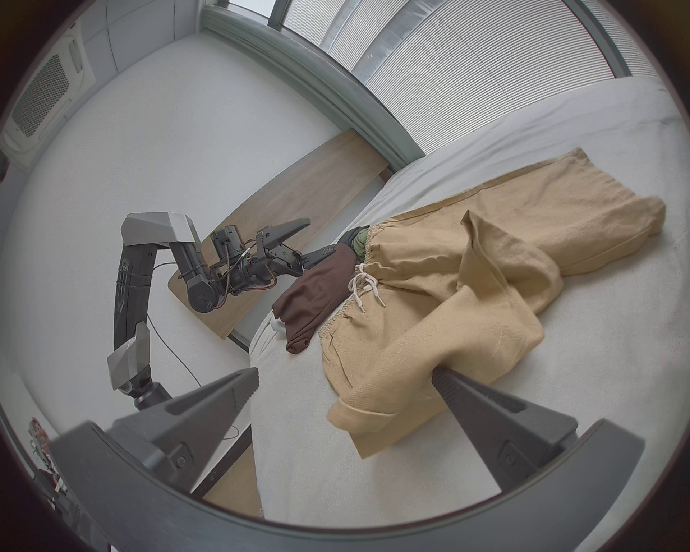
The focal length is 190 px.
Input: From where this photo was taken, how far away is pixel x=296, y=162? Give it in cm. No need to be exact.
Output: about 96 centimeters
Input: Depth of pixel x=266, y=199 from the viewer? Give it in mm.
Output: about 890 millimeters
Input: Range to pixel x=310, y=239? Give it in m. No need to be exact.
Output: about 0.98 meters
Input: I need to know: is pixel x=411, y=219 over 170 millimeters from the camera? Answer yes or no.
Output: yes
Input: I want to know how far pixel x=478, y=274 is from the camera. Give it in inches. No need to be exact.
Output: about 6 inches
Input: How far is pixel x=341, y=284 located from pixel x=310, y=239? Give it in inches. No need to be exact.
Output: about 24 inches
